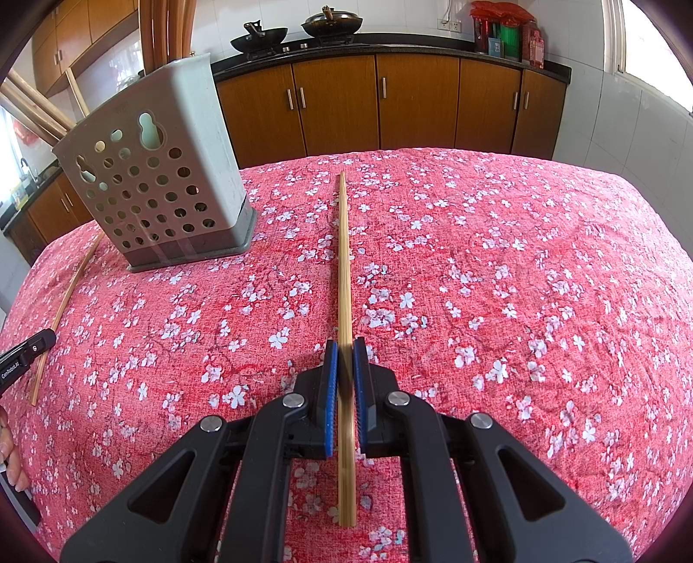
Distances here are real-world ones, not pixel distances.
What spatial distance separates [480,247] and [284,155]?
129.6 cm

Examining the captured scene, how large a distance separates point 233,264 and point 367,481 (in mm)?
158

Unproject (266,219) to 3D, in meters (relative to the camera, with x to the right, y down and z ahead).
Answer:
(-0.065, -0.051, 0.209)

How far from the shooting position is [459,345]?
0.123 metres

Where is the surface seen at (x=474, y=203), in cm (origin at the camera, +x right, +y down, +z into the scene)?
(11.0, -6.7, 20.4)

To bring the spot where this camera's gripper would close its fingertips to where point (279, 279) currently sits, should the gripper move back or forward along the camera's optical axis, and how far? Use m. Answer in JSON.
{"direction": "forward", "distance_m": 0.034}

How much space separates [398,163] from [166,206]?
0.721ft

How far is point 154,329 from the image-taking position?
5.63 inches

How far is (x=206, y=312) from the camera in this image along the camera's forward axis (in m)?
0.150

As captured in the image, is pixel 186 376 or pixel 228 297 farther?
pixel 228 297

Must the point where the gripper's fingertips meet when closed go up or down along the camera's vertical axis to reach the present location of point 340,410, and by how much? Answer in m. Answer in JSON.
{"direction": "down", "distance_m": 0.018}

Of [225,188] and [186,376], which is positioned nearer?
[186,376]

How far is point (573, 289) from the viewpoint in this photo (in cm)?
13.6

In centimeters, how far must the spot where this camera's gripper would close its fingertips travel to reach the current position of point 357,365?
3.6

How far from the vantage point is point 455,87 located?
3.155 ft

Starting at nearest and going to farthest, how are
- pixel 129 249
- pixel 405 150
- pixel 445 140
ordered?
1. pixel 129 249
2. pixel 405 150
3. pixel 445 140

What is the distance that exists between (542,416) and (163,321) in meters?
0.227

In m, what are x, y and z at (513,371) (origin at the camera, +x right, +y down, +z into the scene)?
(0.084, 0.045, 0.110)

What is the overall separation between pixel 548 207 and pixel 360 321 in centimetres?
22.3

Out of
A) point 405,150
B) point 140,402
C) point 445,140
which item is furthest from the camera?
point 445,140

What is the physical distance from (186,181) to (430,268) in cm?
16.2

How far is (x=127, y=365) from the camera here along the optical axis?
0.125 meters

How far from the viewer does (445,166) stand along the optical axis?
9.85 inches

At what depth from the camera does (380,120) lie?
1118mm

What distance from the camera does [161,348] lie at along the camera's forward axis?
0.437 ft

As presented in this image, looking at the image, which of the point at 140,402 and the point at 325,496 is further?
the point at 140,402

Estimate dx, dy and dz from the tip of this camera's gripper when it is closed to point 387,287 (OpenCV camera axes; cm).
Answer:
(2.3, -3.3, 2.3)
